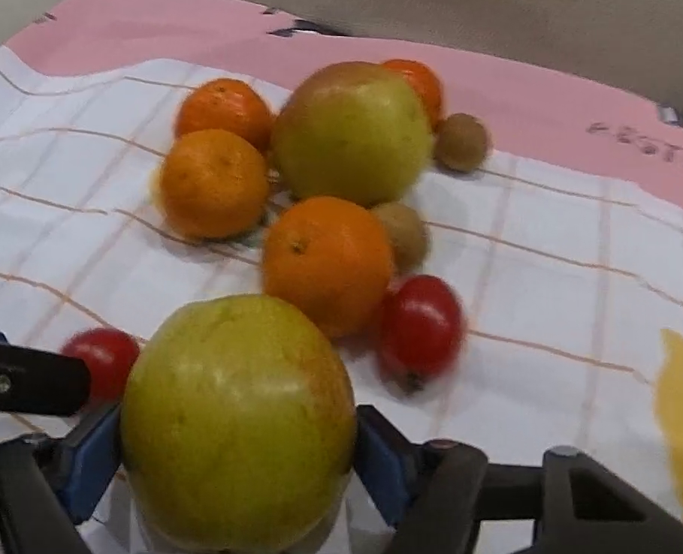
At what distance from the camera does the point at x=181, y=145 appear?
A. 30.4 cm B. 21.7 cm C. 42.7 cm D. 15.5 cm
B.

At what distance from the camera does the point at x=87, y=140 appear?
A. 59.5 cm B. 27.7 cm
B.

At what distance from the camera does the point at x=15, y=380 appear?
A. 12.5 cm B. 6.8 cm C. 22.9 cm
A.

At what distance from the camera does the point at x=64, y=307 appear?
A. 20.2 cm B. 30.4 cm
A.

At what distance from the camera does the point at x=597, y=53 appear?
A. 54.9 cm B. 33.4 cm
B.

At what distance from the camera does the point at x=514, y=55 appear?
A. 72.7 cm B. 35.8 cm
B.

